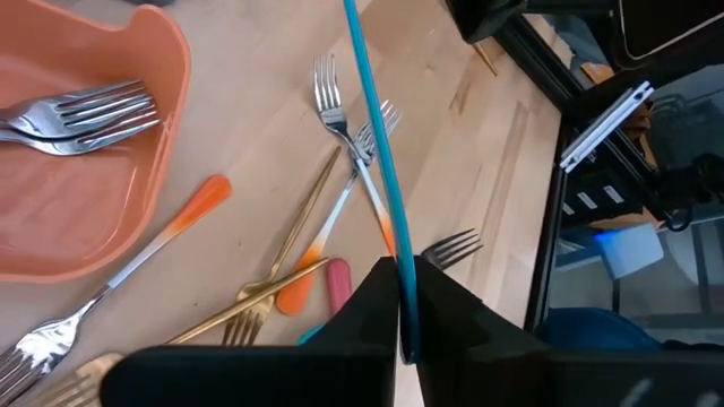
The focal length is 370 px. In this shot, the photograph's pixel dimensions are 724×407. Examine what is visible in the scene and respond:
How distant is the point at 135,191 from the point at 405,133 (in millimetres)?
246

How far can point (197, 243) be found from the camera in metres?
0.239

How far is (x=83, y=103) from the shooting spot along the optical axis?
20.6cm

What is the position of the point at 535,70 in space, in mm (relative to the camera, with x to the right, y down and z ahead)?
(256, -206, 547)

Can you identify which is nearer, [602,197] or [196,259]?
[196,259]

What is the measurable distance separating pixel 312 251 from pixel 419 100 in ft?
0.718

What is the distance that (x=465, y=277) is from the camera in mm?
361

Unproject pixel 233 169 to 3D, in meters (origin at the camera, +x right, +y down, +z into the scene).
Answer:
(-0.096, -0.028, 0.267)

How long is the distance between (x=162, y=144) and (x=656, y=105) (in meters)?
1.282

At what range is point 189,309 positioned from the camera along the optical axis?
0.226 metres

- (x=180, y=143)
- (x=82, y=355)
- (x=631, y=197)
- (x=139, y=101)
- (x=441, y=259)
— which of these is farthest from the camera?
(x=631, y=197)

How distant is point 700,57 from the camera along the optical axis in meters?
0.446

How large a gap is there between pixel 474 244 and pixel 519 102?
260 millimetres

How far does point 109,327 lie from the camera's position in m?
0.202

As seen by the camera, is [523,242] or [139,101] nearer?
[139,101]

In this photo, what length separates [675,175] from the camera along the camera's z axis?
2.102ft

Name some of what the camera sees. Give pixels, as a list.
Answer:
- blue handle (385, 154)

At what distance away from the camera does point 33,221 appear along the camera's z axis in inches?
7.67
